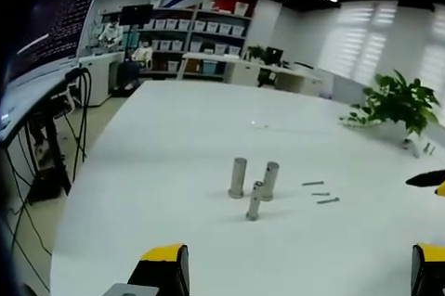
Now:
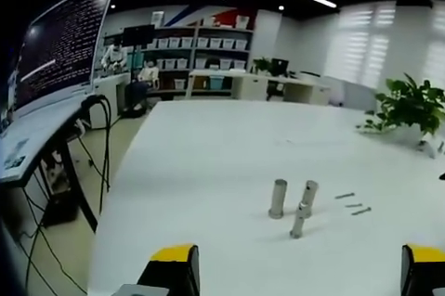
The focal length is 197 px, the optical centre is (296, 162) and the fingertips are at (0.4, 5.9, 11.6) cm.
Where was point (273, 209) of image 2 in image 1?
[233, 188]
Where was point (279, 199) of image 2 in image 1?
[238, 178]
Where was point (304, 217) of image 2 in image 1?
[260, 198]
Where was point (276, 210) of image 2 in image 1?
[236, 189]
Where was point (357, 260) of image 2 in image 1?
[314, 250]
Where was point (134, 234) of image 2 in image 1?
[99, 206]
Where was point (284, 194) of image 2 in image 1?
[244, 173]
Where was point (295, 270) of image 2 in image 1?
[246, 253]
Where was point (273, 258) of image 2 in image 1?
[225, 238]
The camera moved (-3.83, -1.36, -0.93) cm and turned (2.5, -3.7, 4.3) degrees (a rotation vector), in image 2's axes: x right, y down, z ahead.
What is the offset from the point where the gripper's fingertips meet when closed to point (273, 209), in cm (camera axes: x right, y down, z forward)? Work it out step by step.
Same point in image 1: (233, 188)
Lens distortion: too large to triangulate
Estimated depth ≈ 30.8 cm
Right of the camera ≈ -3.7 cm
Down from the camera ≈ 7.5 cm
From the fingertips = (right, down, depth) - fingertips = (-3.7, 7.5, 30.8) - (0.4, 5.9, 11.6) = (-4.1, 1.6, 19.2) cm
Between the fingers? no
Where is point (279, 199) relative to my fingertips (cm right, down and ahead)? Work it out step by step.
Same point in image 1: (238, 178)
Lens distortion: small
Without the rotation = (238, 178) rotated by (-2.5, 3.7, -4.3) degrees = (253, 190)
Parallax in x = 253 - 279 = -26 px
Pixels from centre = 253 - 296 = -43 px
Depth = (focal length × move right - pixels from centre × move ahead) / parallax = (197 × (-3.83) - (-43) × (-0.93)) / (-26) = (-754.51 - 39.99) / (-26) = -794.5 / (-26) = 30.6 cm
Right of the camera = (x - centre x) × depth / focal length = (279 - 296) × 30.6 / 197 = -2.6 cm
Down from the camera = (y - centre y) × depth / focal length = (199 - 162) × 30.6 / 197 = 5.7 cm
From the fingertips = (right, down, depth) - fingertips = (-2.6, 5.7, 30.6) - (0.4, 5.9, 11.6) = (-3.0, -0.2, 19.0) cm
Between the fingers? no
